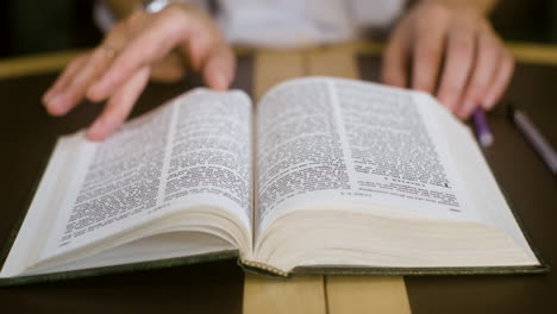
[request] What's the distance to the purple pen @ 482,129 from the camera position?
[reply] About 0.651 meters
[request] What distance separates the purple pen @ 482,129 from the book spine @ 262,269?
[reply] About 0.244 meters
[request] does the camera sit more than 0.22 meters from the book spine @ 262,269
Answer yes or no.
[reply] Yes
